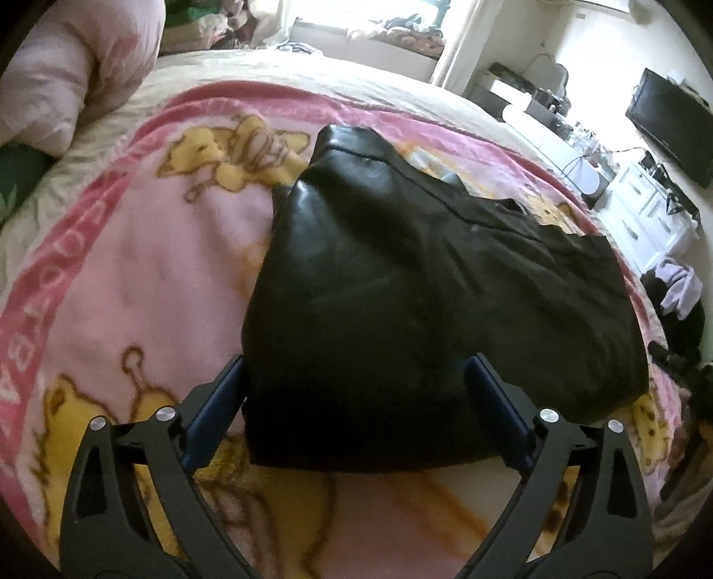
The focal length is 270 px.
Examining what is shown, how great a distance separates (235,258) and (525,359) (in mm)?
213

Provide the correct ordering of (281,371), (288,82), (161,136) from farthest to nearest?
1. (288,82)
2. (161,136)
3. (281,371)

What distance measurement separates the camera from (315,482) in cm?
11.4

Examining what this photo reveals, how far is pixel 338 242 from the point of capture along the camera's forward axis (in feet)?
0.480

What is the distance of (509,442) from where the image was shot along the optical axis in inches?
2.61

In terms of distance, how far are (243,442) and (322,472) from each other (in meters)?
0.044

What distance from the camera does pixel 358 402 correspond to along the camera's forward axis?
10.5cm

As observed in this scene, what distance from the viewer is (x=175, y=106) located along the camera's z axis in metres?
0.332

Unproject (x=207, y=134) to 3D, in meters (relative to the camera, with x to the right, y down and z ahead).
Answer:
(-0.202, -0.204, 0.295)

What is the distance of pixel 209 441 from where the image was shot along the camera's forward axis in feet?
0.228

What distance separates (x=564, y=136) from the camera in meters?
1.421

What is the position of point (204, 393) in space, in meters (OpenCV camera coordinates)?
(-0.052, 0.038, 0.079)

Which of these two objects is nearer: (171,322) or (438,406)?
(438,406)

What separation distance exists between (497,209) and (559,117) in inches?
89.93

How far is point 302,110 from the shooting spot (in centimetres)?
41.0

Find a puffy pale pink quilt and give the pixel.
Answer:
(67, 76)

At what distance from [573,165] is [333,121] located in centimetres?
162.6

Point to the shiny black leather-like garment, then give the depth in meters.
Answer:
(424, 303), 0.136 meters

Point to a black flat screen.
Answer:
[673, 125]

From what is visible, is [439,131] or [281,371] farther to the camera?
[439,131]
